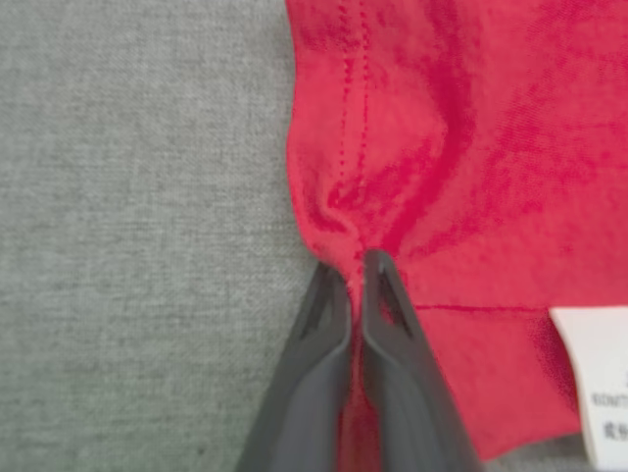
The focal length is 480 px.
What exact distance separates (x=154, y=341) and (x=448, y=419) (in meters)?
0.061

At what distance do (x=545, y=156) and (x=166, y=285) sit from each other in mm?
93

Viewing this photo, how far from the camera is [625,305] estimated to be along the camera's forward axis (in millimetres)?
100

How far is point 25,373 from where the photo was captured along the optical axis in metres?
0.096

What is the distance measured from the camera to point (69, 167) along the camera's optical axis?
114 mm

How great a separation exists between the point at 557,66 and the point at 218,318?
0.344 feet

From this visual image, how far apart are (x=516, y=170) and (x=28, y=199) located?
0.363ft

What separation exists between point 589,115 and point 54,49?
0.138 m

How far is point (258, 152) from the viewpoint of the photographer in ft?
0.383

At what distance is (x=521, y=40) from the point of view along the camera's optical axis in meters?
0.117

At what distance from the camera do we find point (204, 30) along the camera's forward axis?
13.2 centimetres

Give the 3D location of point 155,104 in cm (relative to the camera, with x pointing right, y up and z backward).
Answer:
(-3.8, 3.2, -12.2)

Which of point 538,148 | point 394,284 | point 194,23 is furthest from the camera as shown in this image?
point 194,23

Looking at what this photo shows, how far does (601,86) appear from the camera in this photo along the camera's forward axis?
0.119m

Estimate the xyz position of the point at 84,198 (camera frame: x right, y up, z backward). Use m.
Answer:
(-0.050, 0.008, -0.111)

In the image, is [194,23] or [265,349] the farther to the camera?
[194,23]

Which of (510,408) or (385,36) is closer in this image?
(510,408)

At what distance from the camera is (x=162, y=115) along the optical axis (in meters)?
0.120

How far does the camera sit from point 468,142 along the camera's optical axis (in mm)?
110

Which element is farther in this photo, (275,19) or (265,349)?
(275,19)

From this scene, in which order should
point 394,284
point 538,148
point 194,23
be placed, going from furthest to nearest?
point 194,23
point 538,148
point 394,284

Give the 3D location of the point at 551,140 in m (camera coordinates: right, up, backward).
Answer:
(0.059, 0.024, -0.114)

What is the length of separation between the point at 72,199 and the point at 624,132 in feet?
0.440
